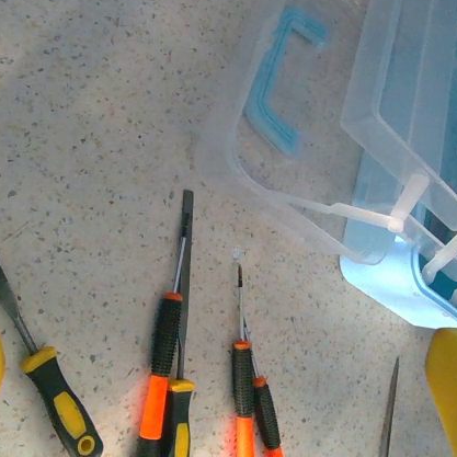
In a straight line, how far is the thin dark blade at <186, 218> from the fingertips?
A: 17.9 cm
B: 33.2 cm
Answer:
A: 17.9 cm
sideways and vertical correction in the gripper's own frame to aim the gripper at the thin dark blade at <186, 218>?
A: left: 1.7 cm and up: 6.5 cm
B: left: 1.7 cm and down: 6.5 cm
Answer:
B: left: 1.7 cm and down: 6.5 cm
